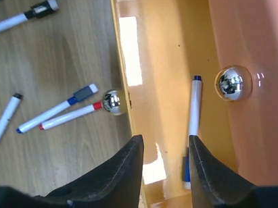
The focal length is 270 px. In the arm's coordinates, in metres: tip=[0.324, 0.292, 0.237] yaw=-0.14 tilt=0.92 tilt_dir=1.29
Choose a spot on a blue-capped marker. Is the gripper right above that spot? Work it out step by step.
Blue-capped marker: at (194, 113)
Going straight down, the gripper lands at: (148, 131)
Error right in the picture ≈ 0.045 m
Error up in the picture ≈ 0.017 m
Picture right, in the arm's axes = (cos(yaw), sin(yaw)) = (cos(-0.14), sin(-0.14)) = (0.990, -0.140)
Picture up, in the arm's axes = (-sin(yaw), cos(yaw)) = (0.140, 0.990)
Move = error right · picture right + error up · picture up = 0.045 · (0.990, -0.140) + 0.017 · (0.140, 0.990) = (0.047, 0.011) m
Goal = tip + move = (0.324, 0.292) + (0.047, 0.011) = (0.371, 0.303) m
Length of the move = √(0.047² + 0.011²) = 0.048 m
Lined up (within 0.02 m)? 0.048 ≥ 0.02, so no
